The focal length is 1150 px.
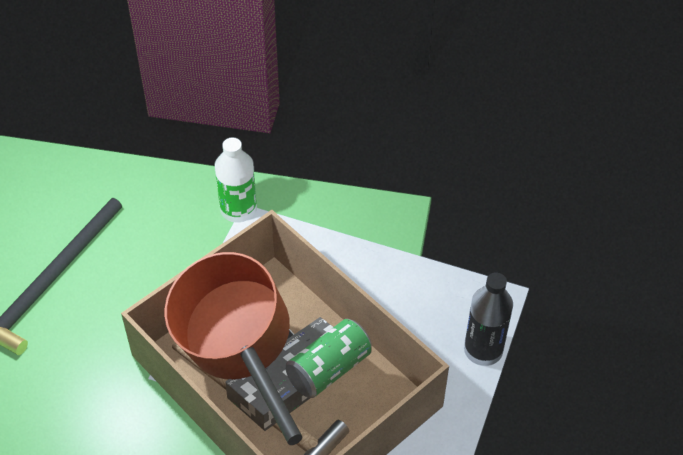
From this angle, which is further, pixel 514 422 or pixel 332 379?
pixel 514 422

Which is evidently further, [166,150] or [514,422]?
[166,150]

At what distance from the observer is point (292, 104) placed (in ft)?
11.127

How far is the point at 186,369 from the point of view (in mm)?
1813

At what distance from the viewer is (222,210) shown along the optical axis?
1.994 metres

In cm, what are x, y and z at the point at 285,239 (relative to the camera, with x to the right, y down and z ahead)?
(-9.1, 2.0, 187.3)

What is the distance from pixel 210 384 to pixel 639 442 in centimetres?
131.6

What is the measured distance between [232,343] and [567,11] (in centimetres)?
227.0

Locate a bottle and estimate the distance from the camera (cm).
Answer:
[235, 183], 191.8 cm

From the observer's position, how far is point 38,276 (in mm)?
1898

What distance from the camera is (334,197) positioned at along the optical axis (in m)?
2.037

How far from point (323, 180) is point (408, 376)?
1.465m

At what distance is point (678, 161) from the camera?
3263mm

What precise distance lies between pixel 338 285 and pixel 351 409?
0.641ft

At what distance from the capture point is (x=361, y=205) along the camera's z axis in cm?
202.6

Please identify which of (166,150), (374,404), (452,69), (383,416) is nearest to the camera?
(383,416)

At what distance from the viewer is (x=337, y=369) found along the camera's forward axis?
5.529ft

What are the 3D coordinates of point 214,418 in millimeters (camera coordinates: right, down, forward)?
(-183, 276, 1659)
